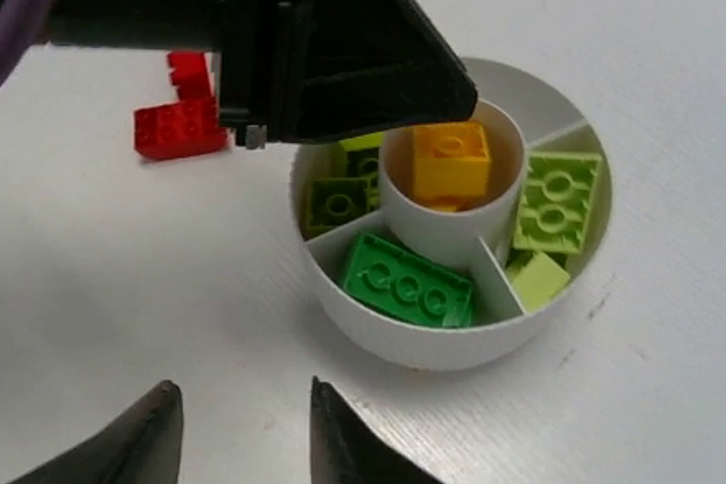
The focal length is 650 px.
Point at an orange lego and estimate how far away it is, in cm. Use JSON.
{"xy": [453, 152], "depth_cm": 28.4}
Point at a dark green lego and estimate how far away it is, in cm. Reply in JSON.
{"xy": [409, 283], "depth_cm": 31.3}
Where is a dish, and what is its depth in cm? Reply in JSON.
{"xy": [437, 353], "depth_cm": 30.6}
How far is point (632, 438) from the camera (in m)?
0.340
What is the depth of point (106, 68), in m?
0.479
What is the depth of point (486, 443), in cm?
35.0
